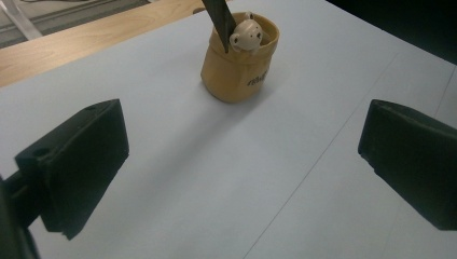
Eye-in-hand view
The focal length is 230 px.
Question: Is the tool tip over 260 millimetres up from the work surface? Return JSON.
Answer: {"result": false}

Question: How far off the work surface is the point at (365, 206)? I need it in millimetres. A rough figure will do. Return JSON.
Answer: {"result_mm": 0}

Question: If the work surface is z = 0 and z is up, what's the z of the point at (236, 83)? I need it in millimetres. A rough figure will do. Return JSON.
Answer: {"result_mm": 36}

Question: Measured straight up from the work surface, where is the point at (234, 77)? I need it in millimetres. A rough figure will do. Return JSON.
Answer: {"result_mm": 42}

